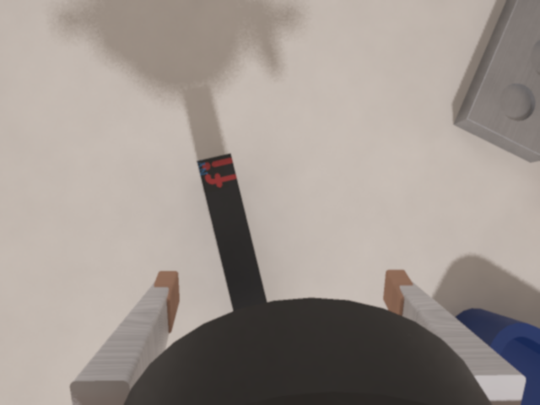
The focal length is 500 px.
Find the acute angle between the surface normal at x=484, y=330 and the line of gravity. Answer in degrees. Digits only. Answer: 90
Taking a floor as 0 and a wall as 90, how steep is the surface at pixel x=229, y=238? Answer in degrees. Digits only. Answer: 0
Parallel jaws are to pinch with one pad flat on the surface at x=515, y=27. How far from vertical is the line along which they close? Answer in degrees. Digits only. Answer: 0
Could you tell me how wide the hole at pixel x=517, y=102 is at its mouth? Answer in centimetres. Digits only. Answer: 2.4
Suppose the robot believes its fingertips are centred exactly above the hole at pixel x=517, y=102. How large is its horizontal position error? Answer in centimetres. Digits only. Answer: 19.4
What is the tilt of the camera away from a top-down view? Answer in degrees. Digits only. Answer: 7
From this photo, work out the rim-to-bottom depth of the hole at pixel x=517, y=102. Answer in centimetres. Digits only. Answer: 0.4
